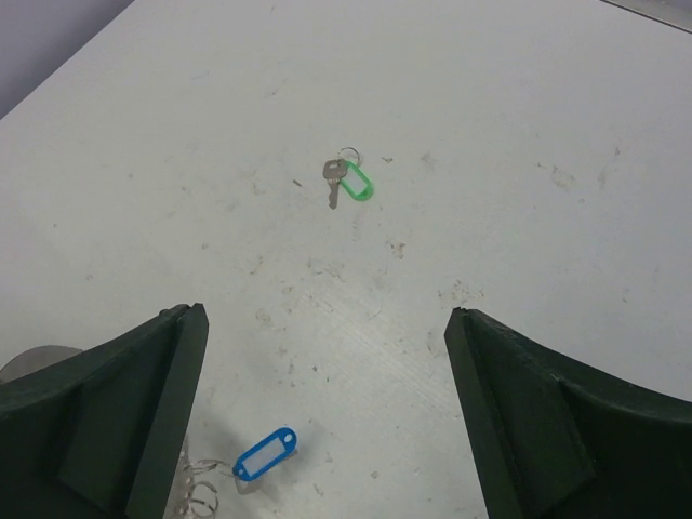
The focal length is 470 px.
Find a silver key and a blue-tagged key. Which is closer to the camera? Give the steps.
Silver key: at (336, 167), depth ≈ 46.9 cm
Blue-tagged key: at (273, 449), depth ≈ 33.5 cm
Depths: 33.5 < 46.9
Answer: blue-tagged key
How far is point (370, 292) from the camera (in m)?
0.414
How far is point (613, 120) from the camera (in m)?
0.433
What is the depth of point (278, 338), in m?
0.414
